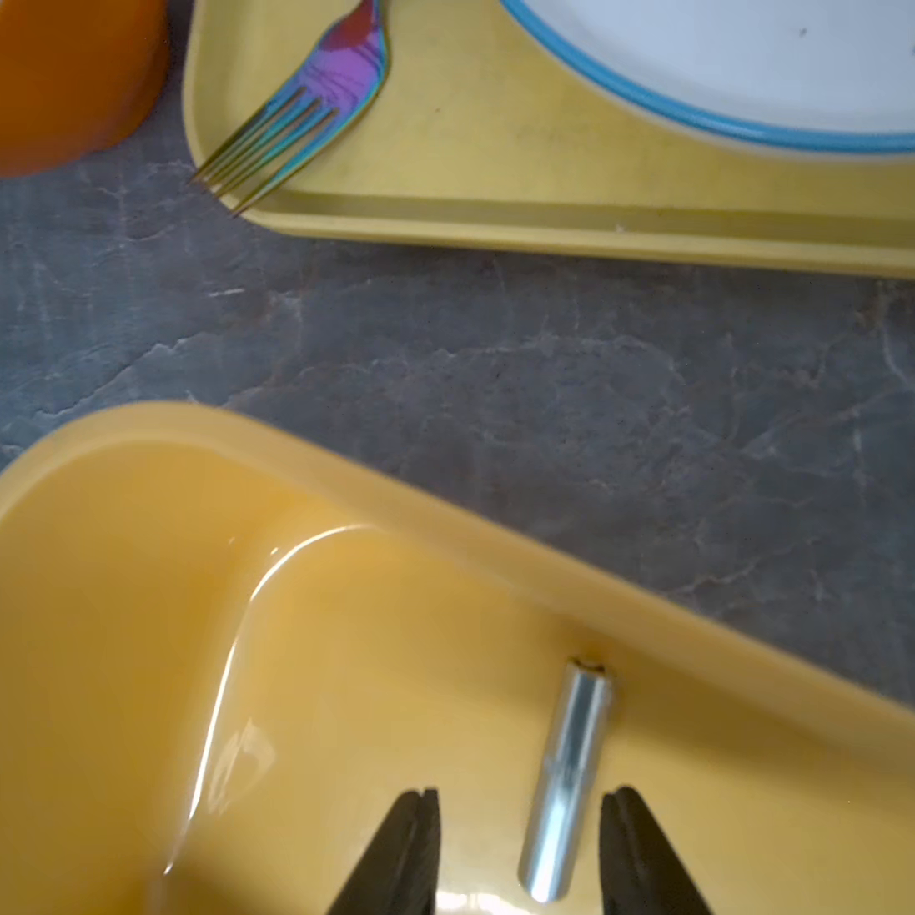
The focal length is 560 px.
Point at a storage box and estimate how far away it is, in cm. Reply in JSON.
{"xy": [78, 657], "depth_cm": 11.5}
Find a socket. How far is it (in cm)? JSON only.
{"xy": [568, 781], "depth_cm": 12.0}
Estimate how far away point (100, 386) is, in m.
0.169
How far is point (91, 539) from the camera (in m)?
0.104
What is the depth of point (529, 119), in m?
0.134
